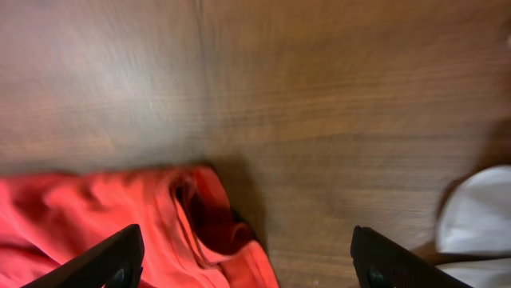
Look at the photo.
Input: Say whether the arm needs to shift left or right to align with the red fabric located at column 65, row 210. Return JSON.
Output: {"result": "left"}
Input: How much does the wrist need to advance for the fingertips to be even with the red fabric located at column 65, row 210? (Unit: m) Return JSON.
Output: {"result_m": 0.069}
